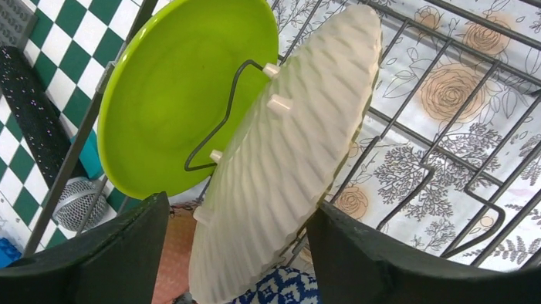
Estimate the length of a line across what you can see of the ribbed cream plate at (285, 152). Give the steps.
Physical size ~ 14.6 cm
Opposite edges: (189, 284), (380, 27)
Size in pixels = sqrt((380 - 189)**2 + (284 - 27)**2) = 320 px
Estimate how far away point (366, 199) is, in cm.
25.4
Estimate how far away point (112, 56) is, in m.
0.346
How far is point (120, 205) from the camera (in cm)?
34.6
